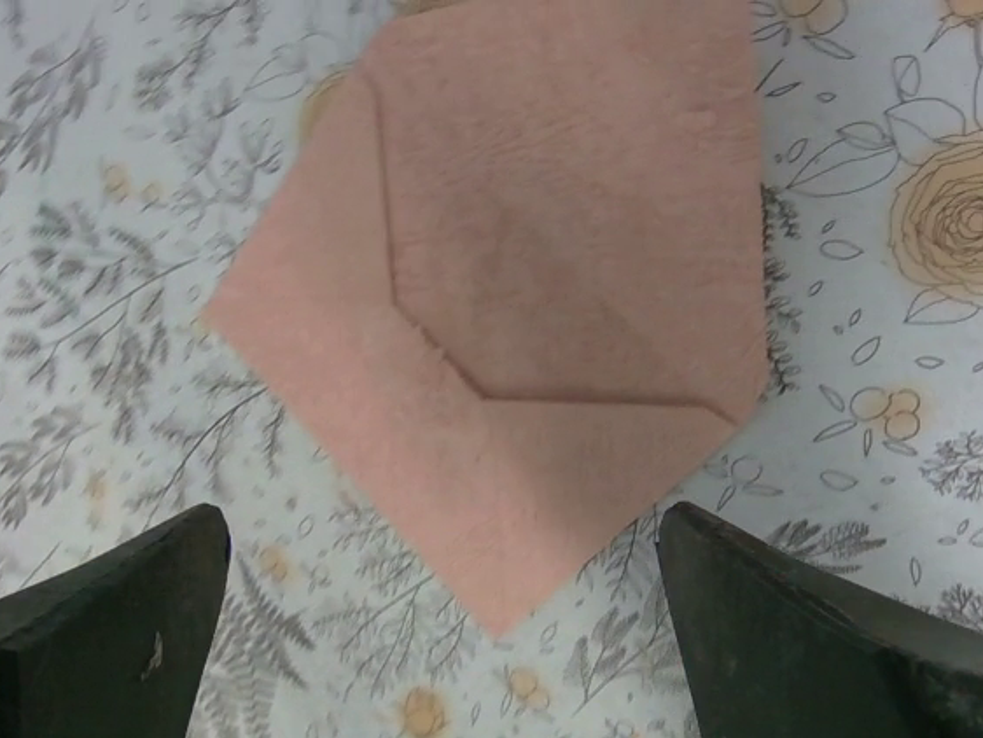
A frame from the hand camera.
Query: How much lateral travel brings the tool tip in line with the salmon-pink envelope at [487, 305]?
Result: Right: 0.5 in.
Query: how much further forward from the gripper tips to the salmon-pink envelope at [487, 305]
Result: Roughly 4.1 in.
